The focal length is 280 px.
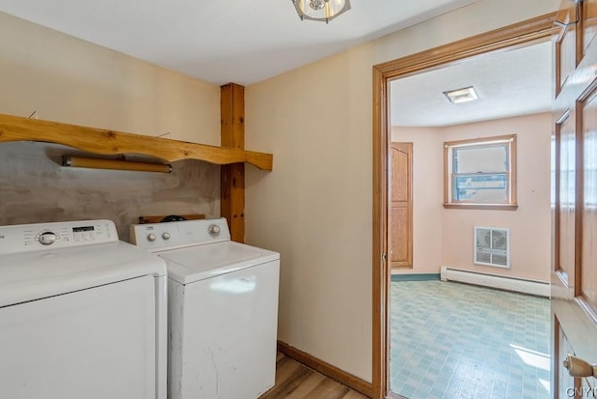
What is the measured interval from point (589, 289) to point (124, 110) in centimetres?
242

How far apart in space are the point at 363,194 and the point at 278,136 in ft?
2.87

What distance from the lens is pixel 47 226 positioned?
142 cm

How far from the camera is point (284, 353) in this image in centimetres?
222

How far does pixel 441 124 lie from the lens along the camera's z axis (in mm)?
3987

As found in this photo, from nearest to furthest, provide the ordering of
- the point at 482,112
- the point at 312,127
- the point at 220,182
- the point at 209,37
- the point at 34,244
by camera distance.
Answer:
the point at 34,244
the point at 209,37
the point at 312,127
the point at 220,182
the point at 482,112

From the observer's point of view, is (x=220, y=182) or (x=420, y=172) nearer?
(x=220, y=182)

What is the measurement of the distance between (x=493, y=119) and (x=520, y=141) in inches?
16.9

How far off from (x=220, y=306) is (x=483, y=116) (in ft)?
12.7

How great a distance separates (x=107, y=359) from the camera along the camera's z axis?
3.58 feet

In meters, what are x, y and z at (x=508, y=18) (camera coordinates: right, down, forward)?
(0.97, -0.83, 1.30)

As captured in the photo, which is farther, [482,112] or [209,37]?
[482,112]

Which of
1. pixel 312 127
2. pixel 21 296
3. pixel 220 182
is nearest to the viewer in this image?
pixel 21 296

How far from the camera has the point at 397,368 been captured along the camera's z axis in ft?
6.84

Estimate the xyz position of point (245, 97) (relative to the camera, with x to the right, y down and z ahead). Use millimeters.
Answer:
(-471, -907, 2490)

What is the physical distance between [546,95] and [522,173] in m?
1.16

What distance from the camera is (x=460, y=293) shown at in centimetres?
362

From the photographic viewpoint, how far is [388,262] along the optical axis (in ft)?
5.77

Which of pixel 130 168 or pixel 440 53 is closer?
pixel 440 53

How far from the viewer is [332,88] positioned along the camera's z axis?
1.93 meters

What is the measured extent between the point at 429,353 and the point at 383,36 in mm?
2353

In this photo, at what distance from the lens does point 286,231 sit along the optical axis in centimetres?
221

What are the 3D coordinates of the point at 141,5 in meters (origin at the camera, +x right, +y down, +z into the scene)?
(-0.78, -0.97, 1.39)
